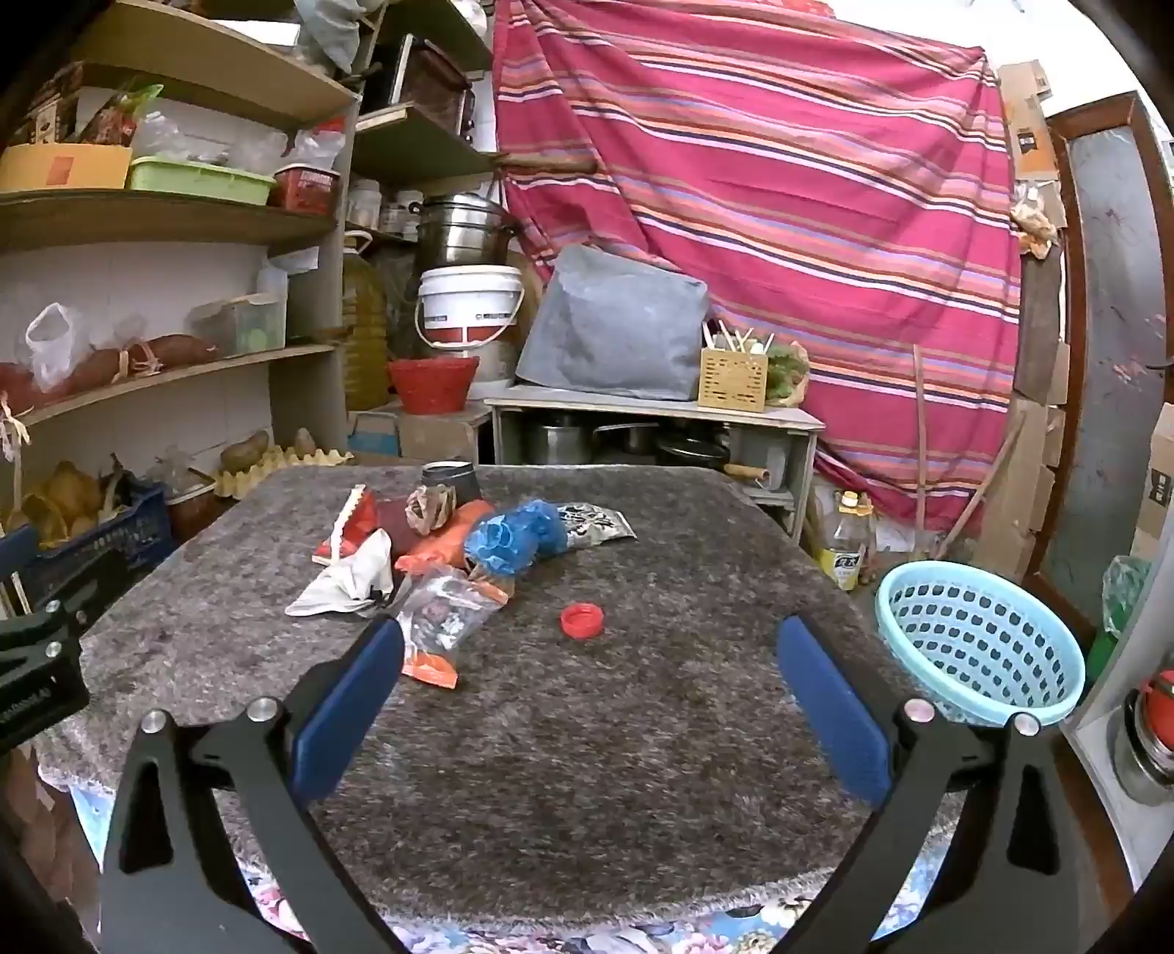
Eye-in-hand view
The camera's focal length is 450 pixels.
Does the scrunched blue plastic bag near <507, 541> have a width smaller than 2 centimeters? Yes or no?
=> no
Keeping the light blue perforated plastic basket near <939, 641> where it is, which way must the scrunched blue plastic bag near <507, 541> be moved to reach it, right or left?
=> right
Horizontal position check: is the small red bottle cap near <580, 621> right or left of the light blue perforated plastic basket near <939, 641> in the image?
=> left
